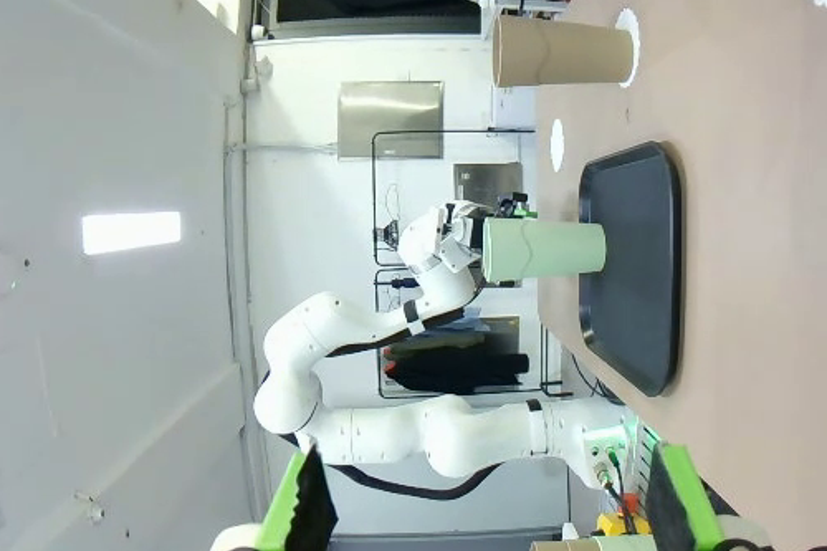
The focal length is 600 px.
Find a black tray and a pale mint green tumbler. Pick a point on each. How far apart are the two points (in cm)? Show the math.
Black tray: pixel (629, 187), depth ≈ 67.1 cm
Pale mint green tumbler: pixel (523, 245), depth ≈ 76.3 cm
Difference across the image ≈ 13.2 cm
Depth difference = 76.3 − 67.1 = 9.2 cm
Distance = √(difference across the image² + depth difference²) = √(13.2² + 9.2²) = 16.1 cm
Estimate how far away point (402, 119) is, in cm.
434.6
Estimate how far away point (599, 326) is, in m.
0.821
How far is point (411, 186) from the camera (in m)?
4.380
